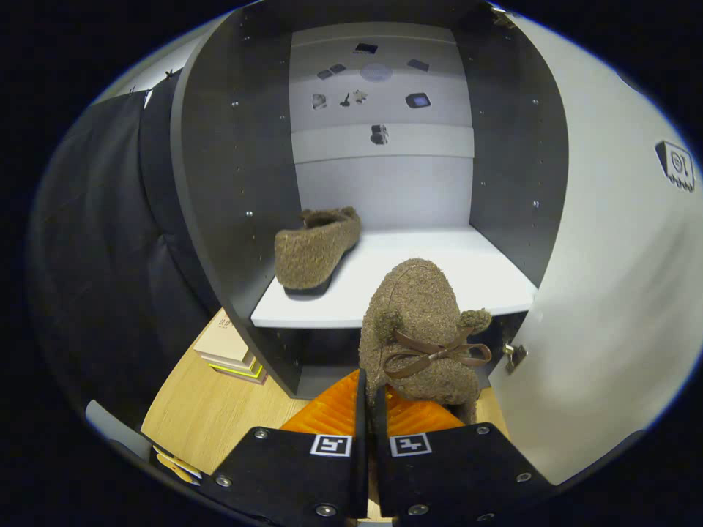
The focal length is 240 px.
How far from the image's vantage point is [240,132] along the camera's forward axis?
228 mm

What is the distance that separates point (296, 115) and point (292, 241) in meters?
0.33

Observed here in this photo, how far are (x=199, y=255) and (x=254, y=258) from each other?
0.09 m

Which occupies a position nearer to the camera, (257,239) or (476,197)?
(257,239)

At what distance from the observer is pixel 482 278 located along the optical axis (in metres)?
0.28

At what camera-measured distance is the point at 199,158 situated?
170mm

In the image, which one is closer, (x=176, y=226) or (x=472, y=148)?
(x=472, y=148)

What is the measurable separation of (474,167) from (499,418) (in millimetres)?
585

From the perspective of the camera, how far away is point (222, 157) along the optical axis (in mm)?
206

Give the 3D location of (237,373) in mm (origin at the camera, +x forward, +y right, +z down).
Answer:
(457, -271, 287)

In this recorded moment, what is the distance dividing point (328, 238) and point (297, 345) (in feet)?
0.77

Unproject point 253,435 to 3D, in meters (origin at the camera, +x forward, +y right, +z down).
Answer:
(0.059, -0.038, 0.071)

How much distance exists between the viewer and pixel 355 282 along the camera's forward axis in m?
0.31

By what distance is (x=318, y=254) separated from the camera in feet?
0.85

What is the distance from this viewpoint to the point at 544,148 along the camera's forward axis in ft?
0.59

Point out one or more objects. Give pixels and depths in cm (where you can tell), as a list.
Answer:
- wooden floor [207,417]: 36.0 cm
- white shelf [479,285]: 26.8 cm
- metal hinge [514,356]: 24.2 cm
- shoe cabinet [237,219]: 24.8 cm
- dark cloth wall [105,257]

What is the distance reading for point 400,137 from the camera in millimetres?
391

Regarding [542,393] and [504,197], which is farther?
[504,197]
